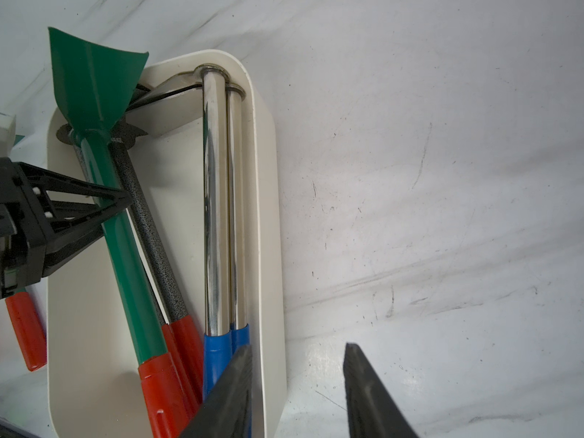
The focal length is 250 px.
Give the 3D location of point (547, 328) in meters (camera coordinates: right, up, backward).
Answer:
(0.222, -0.088, -0.207)

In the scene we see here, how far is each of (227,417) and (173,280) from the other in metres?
0.27

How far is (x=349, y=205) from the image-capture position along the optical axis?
0.848ft

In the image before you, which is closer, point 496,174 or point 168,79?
point 496,174

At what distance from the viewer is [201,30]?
0.32 metres

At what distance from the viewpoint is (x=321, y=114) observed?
271 millimetres

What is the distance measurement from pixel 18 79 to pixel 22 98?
35 millimetres

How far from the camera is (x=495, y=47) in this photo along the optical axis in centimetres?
22.6

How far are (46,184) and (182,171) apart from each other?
130 mm

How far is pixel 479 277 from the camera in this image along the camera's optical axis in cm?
22.2

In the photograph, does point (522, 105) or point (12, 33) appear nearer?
point (522, 105)

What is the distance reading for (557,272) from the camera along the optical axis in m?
0.21

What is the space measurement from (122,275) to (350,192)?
226mm

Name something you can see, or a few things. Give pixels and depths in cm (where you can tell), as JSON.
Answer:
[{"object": "storage box", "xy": [266, 227]}, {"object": "green small hoe", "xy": [120, 250], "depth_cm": 22.6}]

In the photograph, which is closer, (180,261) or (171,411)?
(171,411)

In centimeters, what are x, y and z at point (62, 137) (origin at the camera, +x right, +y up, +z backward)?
(-26.1, 8.7, -28.7)

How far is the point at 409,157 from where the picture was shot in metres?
0.24

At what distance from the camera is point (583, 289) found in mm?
201
